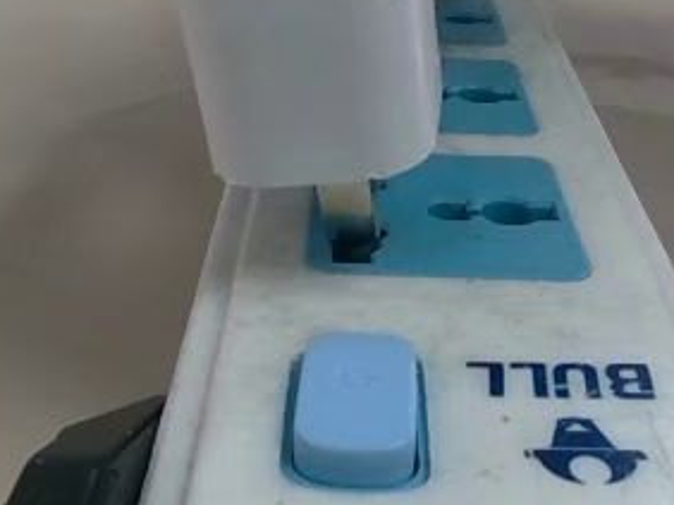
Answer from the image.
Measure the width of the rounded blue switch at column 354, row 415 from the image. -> 0.4 inches.
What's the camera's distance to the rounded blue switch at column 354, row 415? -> 3.2 inches.
